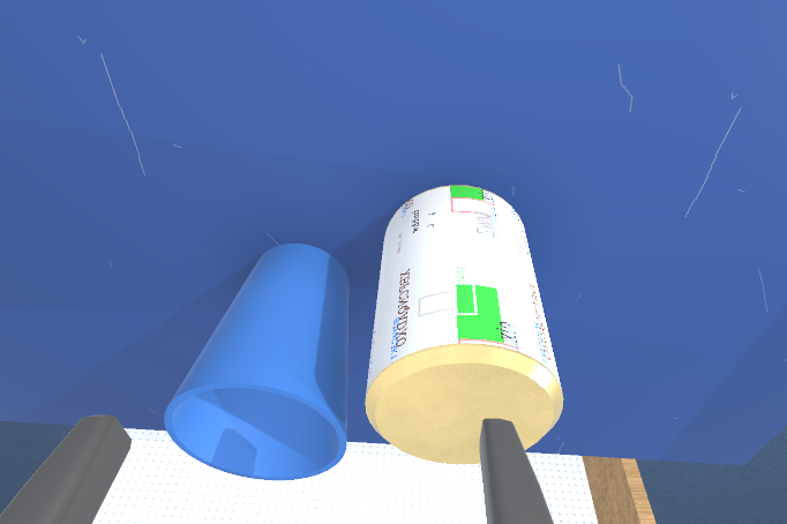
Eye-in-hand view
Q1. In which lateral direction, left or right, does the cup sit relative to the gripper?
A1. left

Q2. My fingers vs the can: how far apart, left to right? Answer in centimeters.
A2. right 5 centimeters

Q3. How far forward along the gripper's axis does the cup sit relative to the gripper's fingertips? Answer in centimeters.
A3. 6 centimeters

